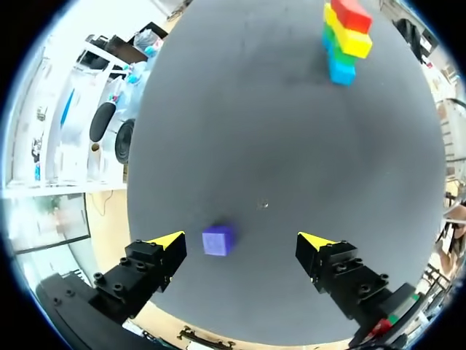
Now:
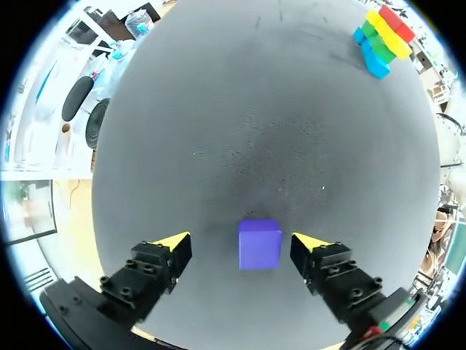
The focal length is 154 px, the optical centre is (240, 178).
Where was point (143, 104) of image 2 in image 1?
[152, 151]
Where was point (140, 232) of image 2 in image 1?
[158, 232]
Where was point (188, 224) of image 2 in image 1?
[183, 226]
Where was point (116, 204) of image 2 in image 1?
[143, 214]
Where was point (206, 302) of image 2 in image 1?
[197, 280]
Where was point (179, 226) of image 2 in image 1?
[180, 226]
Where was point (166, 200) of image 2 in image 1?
[171, 212]
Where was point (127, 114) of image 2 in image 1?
[143, 157]
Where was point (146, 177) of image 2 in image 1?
[160, 199]
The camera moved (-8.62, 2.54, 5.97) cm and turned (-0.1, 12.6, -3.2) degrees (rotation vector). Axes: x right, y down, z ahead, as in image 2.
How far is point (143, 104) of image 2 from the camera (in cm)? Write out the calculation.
Same point in image 1: (152, 151)
Lens distortion: too large to triangulate
Depth by eye ≈ 13.1 cm
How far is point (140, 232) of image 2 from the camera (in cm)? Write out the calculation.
Same point in image 1: (158, 232)
Lens distortion: too large to triangulate
Depth by eye ≈ 13.0 cm
